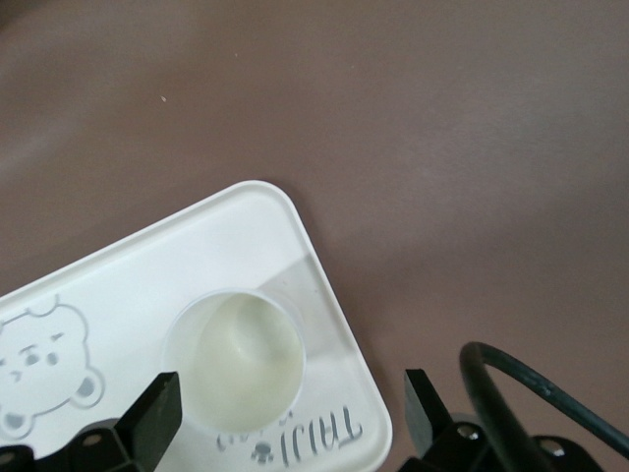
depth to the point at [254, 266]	28.1 cm
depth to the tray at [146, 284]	28.8 cm
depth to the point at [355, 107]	28.0 cm
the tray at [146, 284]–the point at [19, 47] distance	21.6 cm
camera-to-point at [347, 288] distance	27.8 cm
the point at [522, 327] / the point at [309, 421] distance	16.7 cm
